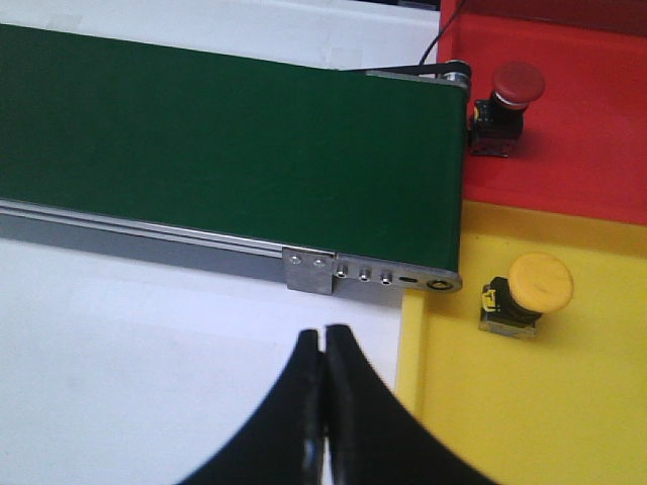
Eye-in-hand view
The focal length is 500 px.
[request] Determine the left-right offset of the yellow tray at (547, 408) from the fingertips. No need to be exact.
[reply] right: 15 cm
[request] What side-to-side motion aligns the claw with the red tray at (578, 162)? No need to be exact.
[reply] right: 21 cm
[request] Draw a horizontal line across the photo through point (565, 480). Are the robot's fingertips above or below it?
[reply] above
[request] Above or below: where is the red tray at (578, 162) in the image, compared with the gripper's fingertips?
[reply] above
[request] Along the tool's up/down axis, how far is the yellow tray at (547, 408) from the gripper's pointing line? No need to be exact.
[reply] down: 16 cm
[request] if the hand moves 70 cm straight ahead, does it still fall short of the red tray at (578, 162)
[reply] nope
